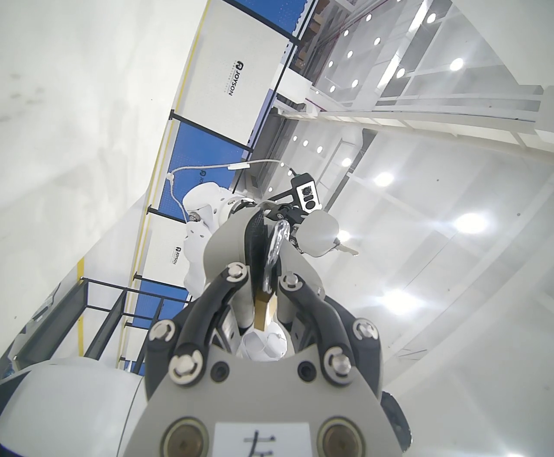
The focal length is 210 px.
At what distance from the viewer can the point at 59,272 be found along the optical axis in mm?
297

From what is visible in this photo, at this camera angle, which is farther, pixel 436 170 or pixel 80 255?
pixel 436 170

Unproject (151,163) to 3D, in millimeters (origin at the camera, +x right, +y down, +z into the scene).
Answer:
(-329, -181, 569)

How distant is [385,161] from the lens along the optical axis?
6.04 metres

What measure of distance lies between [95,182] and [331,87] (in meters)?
11.44

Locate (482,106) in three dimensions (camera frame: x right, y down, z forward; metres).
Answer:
(4.653, -2.660, 4.057)

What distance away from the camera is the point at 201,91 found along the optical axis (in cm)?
267.3

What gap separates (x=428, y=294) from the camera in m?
4.38

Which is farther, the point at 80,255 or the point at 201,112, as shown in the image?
the point at 201,112

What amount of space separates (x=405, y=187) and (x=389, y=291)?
2.73 meters

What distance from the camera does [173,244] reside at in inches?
150.99

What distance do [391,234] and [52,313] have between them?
6313mm

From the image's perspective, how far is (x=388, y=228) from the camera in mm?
5544

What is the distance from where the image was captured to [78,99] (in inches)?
7.71

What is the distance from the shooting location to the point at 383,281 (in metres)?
5.34

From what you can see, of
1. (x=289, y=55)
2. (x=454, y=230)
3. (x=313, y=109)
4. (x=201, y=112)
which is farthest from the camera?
(x=313, y=109)

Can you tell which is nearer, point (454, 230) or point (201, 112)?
point (201, 112)

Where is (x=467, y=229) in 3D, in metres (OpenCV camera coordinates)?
(4.042, 0.018, 3.999)

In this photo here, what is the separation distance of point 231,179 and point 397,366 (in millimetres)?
5470

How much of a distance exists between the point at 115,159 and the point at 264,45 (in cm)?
300.9

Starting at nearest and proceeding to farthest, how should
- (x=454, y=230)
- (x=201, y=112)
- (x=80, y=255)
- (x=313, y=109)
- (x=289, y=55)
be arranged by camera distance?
(x=80, y=255)
(x=289, y=55)
(x=201, y=112)
(x=454, y=230)
(x=313, y=109)

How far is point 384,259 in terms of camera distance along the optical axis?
5429mm

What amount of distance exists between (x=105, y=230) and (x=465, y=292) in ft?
18.03
